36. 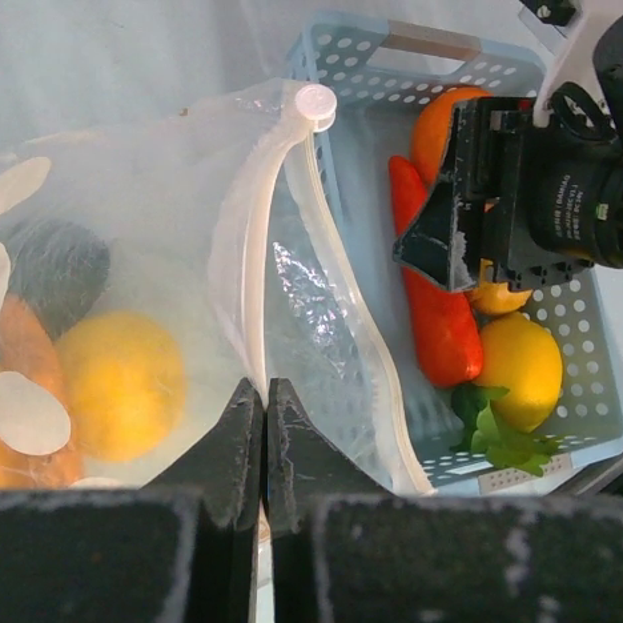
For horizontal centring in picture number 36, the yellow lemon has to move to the left.
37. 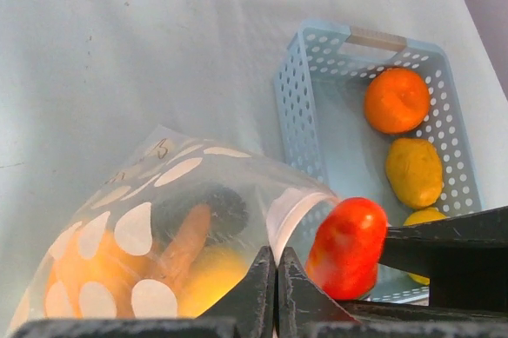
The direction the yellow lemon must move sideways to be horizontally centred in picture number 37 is left.
